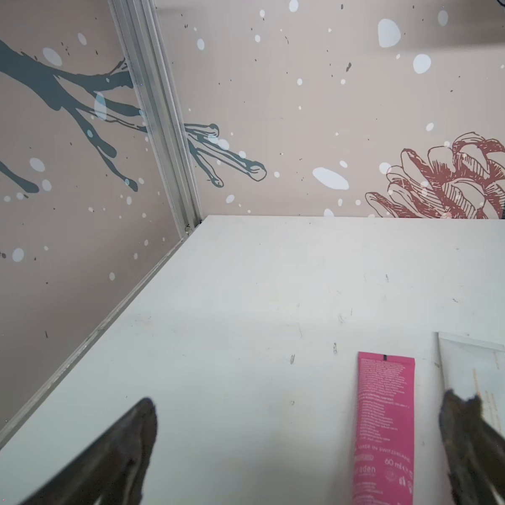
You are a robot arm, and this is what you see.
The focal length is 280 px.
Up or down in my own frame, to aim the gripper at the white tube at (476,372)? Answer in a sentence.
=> To aim directly at the white tube at (476,372), the end effector must shift, in its own frame, down.
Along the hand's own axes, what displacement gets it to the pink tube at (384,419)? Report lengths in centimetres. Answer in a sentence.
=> Measured from the fingertips in the tool frame, the pink tube at (384,419) lies 6.2cm right, 9.7cm down and 6.1cm forward.
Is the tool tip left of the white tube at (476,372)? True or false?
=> True.
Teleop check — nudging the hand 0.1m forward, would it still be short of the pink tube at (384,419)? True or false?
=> False.
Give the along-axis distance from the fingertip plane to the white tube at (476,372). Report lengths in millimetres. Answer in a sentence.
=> The approach depth from the fingertips to the white tube at (476,372) is about 93mm.
